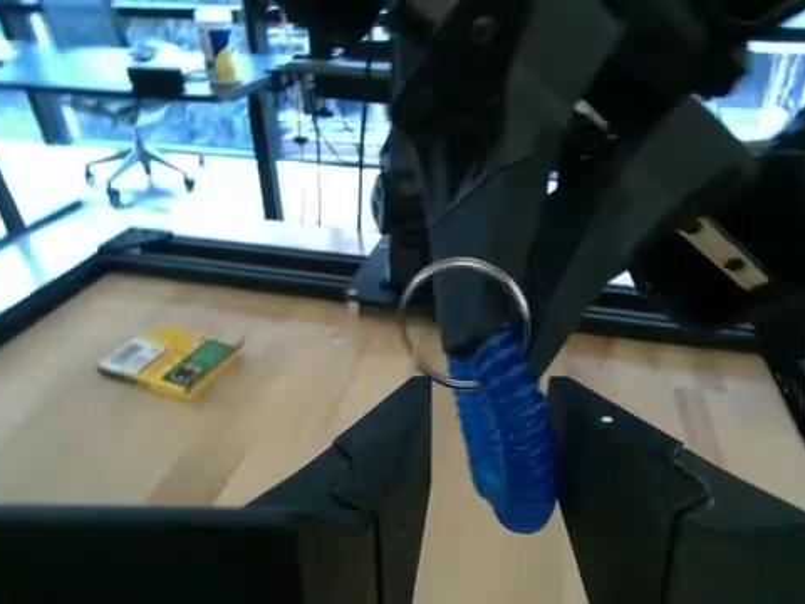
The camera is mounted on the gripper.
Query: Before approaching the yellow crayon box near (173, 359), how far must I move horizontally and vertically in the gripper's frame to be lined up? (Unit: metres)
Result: 0.247m left and 0.154m down
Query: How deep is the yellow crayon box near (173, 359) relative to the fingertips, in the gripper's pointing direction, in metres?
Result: 0.341m
